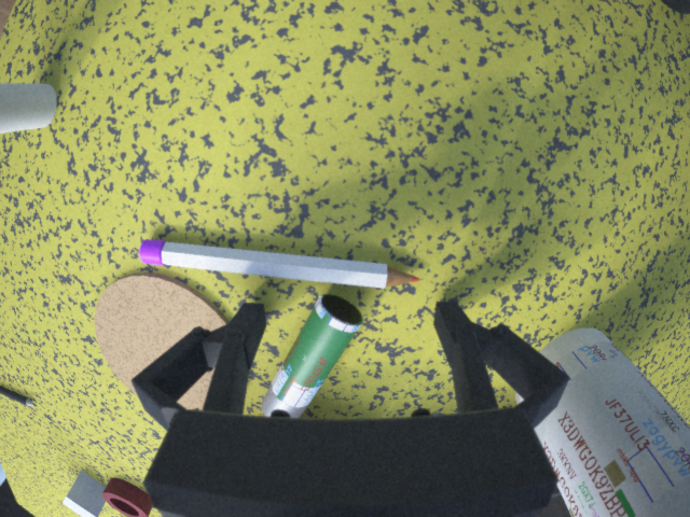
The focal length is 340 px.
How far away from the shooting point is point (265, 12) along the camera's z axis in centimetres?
10.8

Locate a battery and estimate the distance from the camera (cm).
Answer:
[313,354], 13.9 cm

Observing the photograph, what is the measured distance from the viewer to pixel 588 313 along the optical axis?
0.16 metres

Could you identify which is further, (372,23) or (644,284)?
(644,284)

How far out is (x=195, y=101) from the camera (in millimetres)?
121

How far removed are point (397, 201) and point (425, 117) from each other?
0.04m

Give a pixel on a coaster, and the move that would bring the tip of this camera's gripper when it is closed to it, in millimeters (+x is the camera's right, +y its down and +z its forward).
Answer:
[151, 325], offset (-101, 9, 5)

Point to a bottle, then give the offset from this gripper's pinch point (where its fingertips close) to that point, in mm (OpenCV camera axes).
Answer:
(613, 434), offset (108, 47, -52)

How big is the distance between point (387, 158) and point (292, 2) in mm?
75

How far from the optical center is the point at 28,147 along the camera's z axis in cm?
12.3

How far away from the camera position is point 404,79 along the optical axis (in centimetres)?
11.9

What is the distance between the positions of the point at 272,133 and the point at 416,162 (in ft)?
0.19

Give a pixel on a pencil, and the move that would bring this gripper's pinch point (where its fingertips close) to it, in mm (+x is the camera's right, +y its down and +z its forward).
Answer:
(273, 264), offset (-31, -23, -14)

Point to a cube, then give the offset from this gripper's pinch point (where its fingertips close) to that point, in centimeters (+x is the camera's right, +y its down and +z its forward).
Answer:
(85,497), offset (-25.9, 21.1, 6.3)

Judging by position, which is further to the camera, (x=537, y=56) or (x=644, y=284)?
(x=644, y=284)

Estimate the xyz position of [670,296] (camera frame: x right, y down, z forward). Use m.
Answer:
(0.213, 0.025, 0.154)

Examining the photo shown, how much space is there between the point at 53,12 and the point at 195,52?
100 millimetres

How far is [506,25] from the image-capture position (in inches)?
4.25

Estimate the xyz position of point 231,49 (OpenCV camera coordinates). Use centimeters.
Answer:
(-4.5, -8.3, 11.4)

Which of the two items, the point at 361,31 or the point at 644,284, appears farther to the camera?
the point at 644,284

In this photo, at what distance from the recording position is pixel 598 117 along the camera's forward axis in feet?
0.39

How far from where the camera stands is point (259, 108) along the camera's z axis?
0.404 ft
